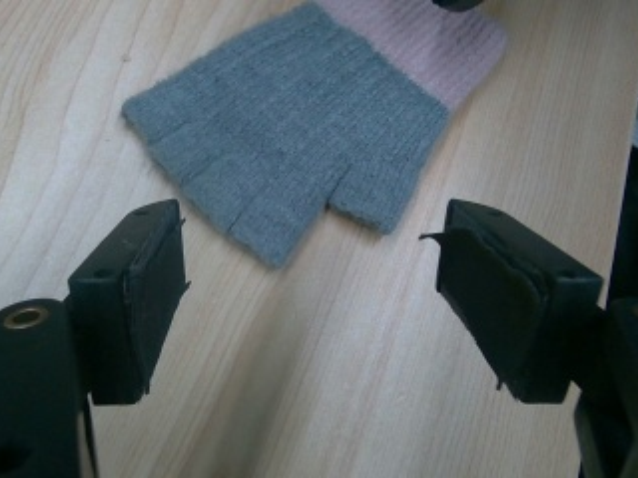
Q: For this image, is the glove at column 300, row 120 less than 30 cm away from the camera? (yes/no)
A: Yes
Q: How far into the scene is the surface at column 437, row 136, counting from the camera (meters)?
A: Approx. 0.201 m
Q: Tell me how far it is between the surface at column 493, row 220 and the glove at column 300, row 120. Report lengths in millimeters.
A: Approx. 110 mm
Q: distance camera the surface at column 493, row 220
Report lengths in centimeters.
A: Approx. 9.7 cm
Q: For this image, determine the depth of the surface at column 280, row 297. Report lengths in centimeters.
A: Approx. 16.6 cm
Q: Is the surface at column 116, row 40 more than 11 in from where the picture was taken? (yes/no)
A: No
